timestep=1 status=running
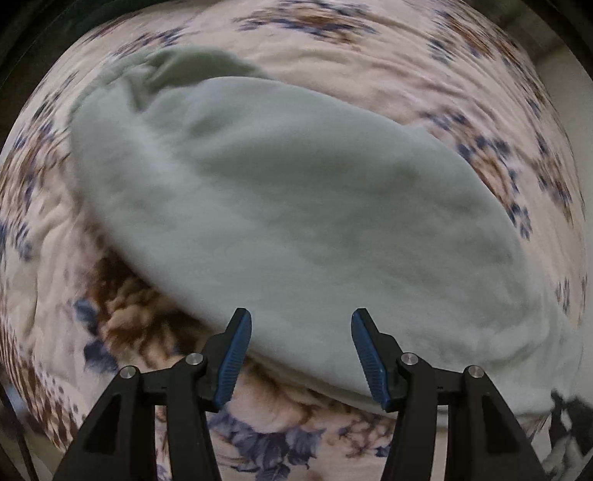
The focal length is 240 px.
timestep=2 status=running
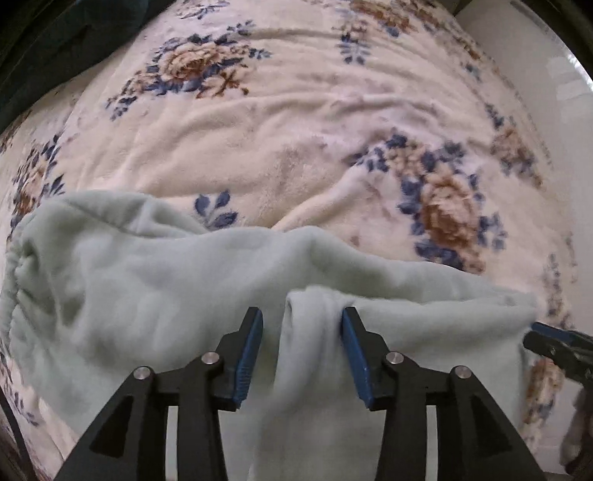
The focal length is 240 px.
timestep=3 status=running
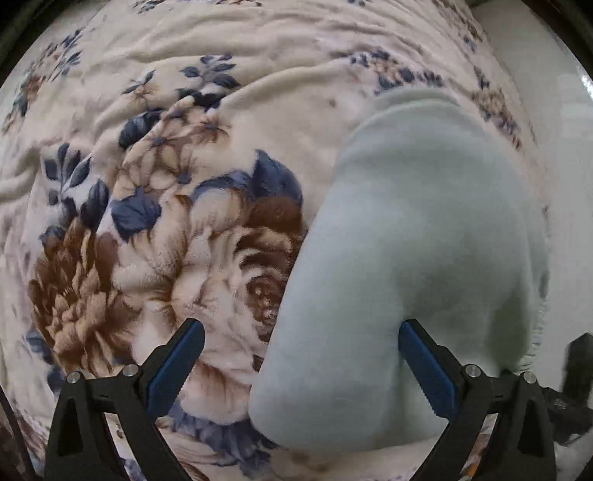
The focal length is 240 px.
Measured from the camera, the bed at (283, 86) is 18.8 cm away.
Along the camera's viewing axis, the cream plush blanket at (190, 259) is 16.1 cm out.
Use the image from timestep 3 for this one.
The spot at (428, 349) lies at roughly 7.8 cm from the camera.
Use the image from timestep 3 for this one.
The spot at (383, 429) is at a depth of 8.9 cm.
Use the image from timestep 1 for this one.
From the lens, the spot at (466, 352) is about 15.2 cm away.
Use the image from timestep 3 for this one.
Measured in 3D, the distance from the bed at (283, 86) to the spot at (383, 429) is 27.0 cm.
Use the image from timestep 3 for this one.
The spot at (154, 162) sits 15.8 cm from the camera.
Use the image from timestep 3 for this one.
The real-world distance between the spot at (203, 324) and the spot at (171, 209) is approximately 8.9 cm.
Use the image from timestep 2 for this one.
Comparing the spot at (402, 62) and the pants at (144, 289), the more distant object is the spot at (402, 62).
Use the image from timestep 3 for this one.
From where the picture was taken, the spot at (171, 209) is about 16.0 cm away.
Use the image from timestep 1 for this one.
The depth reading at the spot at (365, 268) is 17.1 cm.
